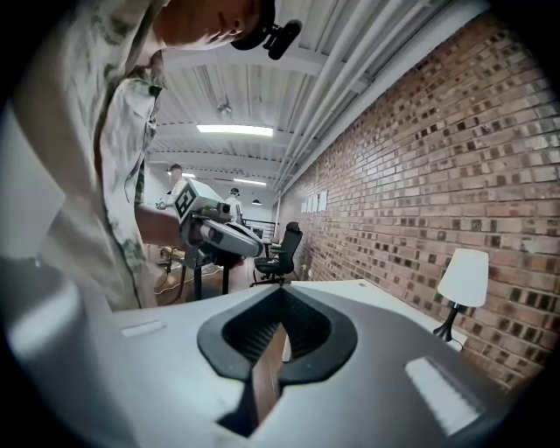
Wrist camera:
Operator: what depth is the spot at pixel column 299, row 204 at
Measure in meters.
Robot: It's roughly 3.091 m from the lens.
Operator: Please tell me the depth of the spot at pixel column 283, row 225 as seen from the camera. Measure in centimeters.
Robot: I'd say 450.3 cm.
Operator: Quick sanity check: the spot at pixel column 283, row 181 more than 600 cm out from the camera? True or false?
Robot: false
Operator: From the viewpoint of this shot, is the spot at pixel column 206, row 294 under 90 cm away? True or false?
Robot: false
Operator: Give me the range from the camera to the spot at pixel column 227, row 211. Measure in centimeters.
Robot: About 25.3 cm from the camera.
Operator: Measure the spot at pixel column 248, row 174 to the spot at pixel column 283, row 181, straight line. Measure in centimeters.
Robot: It comes to 129.2 cm.
